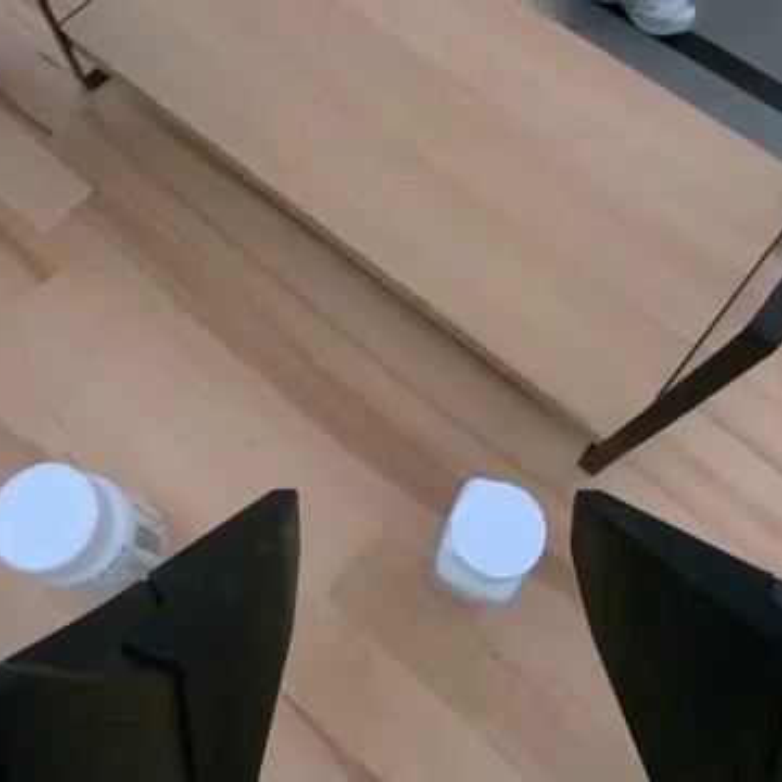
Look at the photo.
Relative to the camera, what is the 3D location of the small white-capped bottle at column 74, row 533? Give three values in cm along the axes x right, y forward, z up. -> [-11.7, 27.4, -5.4]
